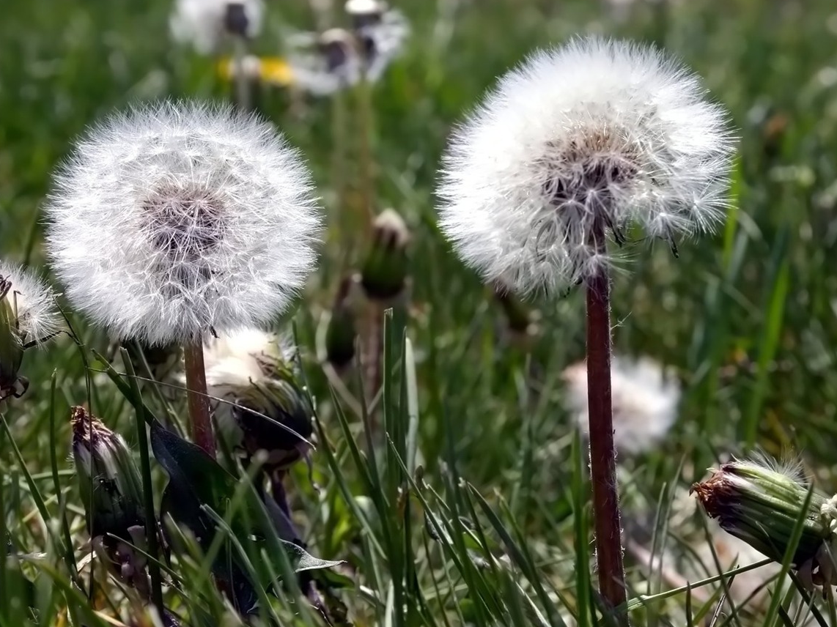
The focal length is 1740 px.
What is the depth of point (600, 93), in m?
0.249
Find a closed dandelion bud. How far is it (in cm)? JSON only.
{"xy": [782, 518], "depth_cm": 24.7}
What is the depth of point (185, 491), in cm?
25.7
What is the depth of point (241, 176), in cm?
27.1
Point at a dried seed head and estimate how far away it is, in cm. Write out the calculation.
Position in the image: (259, 396)
Endpoints: (229, 334), (291, 464)
Apparent size = sqrt((291 - 229)^2 + (464 - 334)^2) = 144 px
Real size: about 2.3 cm
Distance = focal length * real size / apparent size = 1740 * 2.3 / 144 = 27.8 cm
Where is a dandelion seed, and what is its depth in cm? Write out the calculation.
Position in the image: (583, 165)
Endpoints: (442, 226), (715, 105)
Apparent size = sqrt((715 - 442)^2 + (226 - 105)^2) = 299 px
Real size: about 4.3 cm
Distance = focal length * real size / apparent size = 1740 * 4.3 / 299 = 25.0 cm
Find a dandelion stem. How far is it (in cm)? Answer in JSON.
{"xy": [605, 457], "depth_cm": 24.2}
